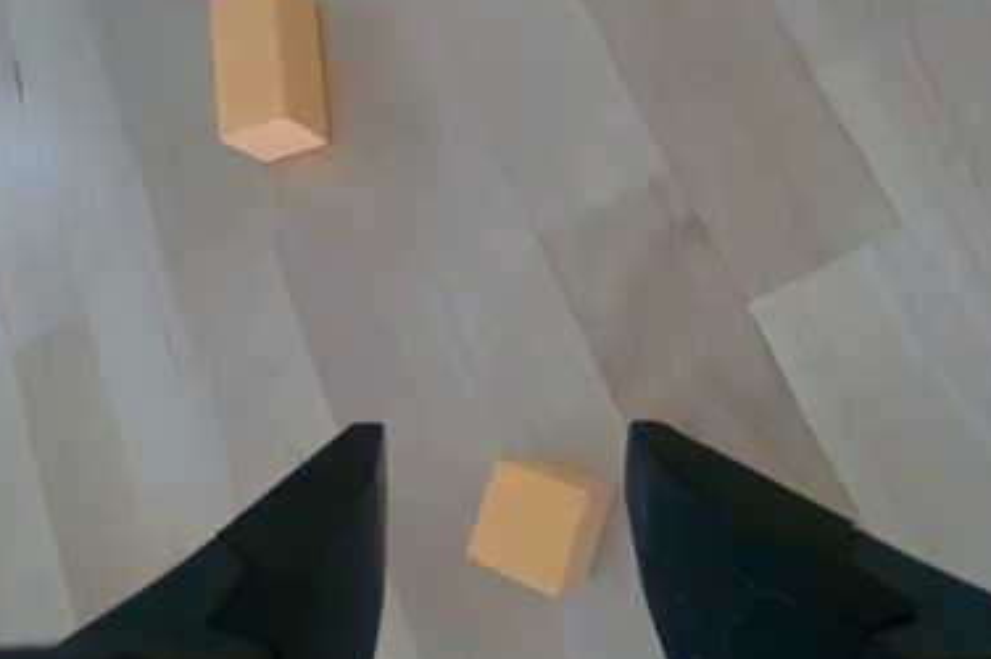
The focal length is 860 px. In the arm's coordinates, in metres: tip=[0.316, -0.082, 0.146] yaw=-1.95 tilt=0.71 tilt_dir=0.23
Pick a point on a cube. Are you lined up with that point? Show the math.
Cube: at (536, 520)
Spot straight below the gripper: (706, 483)
Error right in the image ≈ -0.042 m
Error up in the image ≈ -0.010 m
Image right, in the arm's axes = (cos(yaw), sin(yaw)) = (cos(-1.95), sin(-1.95)) = (-0.370, -0.929)
Image up, in the arm's axes = (-sin(yaw), cos(yaw)) = (0.929, -0.370)
Move = error right × image right + error up × image up = -0.042 × (-0.370, -0.929) + (-0.010) × (0.929, -0.370) = (0.006, 0.043) m
Goal = tip + move = (0.316, -0.082) + (0.006, 0.043) = (0.322, -0.039) m
Distance to move = √(0.006² + 0.043²) = 0.043 m
Lined up (within 0.02 m)? 0.043 ≥ 0.02, so no
